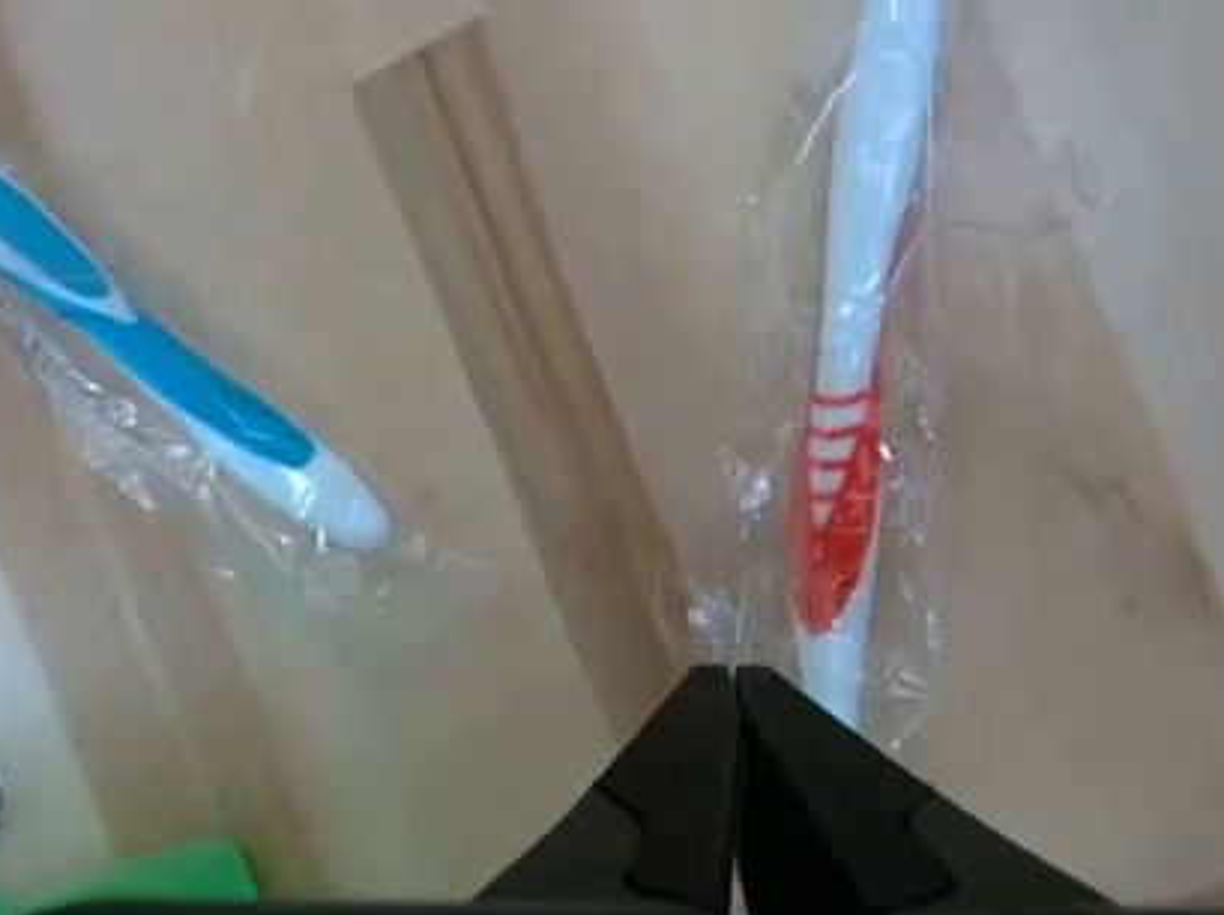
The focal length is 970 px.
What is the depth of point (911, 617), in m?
0.139
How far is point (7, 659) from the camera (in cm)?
16.6
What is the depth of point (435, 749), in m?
0.153
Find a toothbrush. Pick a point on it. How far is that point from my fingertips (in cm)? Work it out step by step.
Where the fingertips would meet: at (733, 703), depth ~ 10.9 cm
Toothbrush: at (270, 456), depth ~ 14.4 cm
Ahead = object depth - fingertip depth = 14.4 - 10.9 = 3.5 cm
Right of the fingertips ~ -6.6 cm
Down from the fingertips ~ -3.1 cm
Straight-line distance = sqrt(ahead**2 + right**2 + down**2) = sqrt(3.5**2 + (-6.6)**2 + (-3.1)**2) = 8.1 cm
